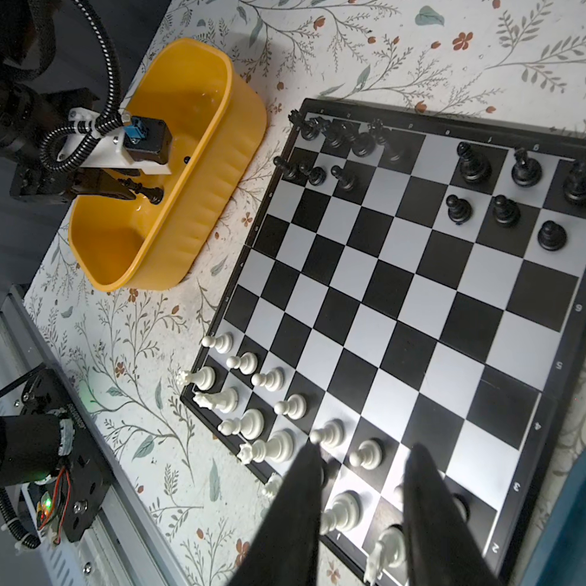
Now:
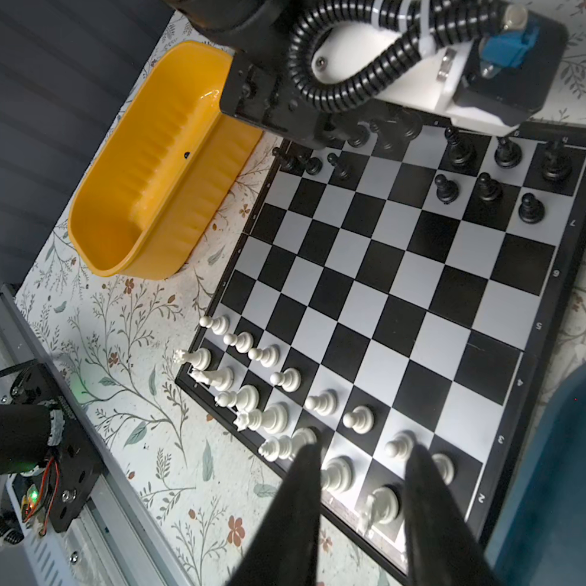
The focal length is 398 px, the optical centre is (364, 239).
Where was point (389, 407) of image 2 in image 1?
[398, 443]
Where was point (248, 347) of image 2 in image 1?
[251, 370]
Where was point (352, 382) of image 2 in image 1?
[359, 413]
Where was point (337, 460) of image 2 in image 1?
[344, 496]
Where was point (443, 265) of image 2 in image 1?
[455, 292]
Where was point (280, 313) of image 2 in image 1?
[284, 334]
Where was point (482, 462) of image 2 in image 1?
[496, 510]
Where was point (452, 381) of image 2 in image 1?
[464, 419]
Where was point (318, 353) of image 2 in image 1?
[323, 379]
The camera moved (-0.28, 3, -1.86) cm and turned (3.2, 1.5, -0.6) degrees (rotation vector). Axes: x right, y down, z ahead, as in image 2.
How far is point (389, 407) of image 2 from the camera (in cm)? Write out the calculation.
Match in image 1: (398, 443)
Lens distortion: small, but non-square pixels can throw off triangulation
Estimated depth ≈ 26.2 cm
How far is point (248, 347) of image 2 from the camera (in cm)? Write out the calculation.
Match in image 1: (251, 370)
Lens distortion: small, but non-square pixels can throw off triangulation
Estimated depth ≈ 32.8 cm
